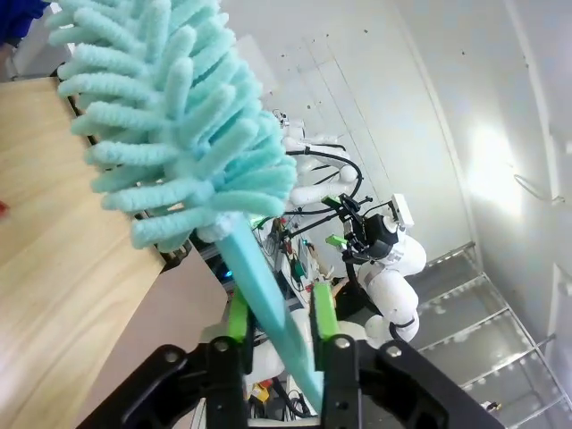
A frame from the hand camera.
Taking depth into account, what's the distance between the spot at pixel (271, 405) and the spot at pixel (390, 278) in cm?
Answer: Straight line: 76 centimeters.
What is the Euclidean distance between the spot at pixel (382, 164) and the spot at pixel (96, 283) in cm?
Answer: roughly 346 centimeters
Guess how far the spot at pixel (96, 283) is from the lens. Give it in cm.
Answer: Approximately 19 centimeters.
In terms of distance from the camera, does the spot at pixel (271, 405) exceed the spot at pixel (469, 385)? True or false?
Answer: False
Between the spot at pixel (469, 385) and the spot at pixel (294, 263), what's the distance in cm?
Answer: Somewhere around 208 centimeters.
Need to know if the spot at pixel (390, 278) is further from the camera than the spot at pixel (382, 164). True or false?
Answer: False
